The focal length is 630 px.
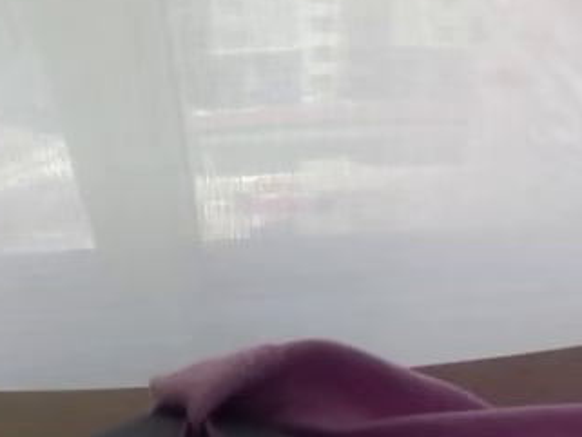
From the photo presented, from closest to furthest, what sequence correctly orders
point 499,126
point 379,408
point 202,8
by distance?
point 379,408
point 202,8
point 499,126

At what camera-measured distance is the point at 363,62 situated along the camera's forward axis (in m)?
0.393

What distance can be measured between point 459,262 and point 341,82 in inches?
7.45

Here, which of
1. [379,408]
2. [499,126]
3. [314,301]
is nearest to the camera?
[379,408]

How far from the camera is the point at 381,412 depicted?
126mm

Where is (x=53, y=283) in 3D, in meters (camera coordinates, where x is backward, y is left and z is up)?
(-0.459, 0.183, -0.050)

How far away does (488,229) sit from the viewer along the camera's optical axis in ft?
1.574

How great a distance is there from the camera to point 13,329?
0.482 metres

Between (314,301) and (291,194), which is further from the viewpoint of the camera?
(314,301)

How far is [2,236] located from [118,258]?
0.089 metres

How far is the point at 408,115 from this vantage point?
0.416m

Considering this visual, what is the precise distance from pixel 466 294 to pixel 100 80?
1.137 feet

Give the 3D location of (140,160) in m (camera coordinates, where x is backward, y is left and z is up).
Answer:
(-0.409, 0.100, 0.039)

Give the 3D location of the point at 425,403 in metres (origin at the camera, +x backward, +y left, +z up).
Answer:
(-0.130, -0.030, -0.039)

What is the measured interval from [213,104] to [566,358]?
0.279m

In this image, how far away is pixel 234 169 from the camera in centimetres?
42.1

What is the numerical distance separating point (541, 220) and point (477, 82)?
139mm

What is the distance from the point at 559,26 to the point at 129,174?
12.37 inches

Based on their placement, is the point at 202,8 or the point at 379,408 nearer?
the point at 379,408

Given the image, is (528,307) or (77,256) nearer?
(77,256)

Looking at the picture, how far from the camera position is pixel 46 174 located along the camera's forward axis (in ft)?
1.327

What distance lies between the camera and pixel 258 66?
1.263ft

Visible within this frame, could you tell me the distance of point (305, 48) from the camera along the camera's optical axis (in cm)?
38.3
